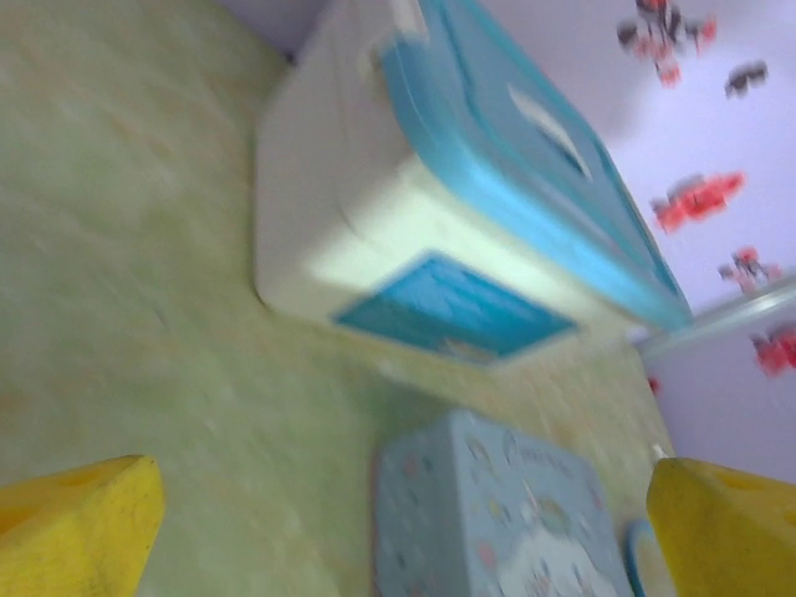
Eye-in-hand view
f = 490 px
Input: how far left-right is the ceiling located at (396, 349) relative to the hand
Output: I don't see any ceiling in this image.
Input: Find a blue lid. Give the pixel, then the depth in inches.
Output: (485, 152), 8.6 inches
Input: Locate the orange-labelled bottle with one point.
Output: There isn't an orange-labelled bottle in this view.
